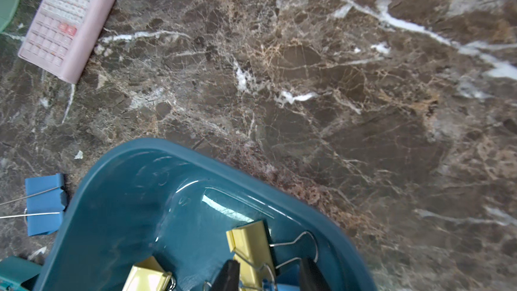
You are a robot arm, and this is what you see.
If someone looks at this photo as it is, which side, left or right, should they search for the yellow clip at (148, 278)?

left

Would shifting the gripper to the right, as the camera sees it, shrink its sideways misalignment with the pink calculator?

no

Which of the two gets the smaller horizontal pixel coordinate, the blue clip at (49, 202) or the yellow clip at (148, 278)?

the blue clip

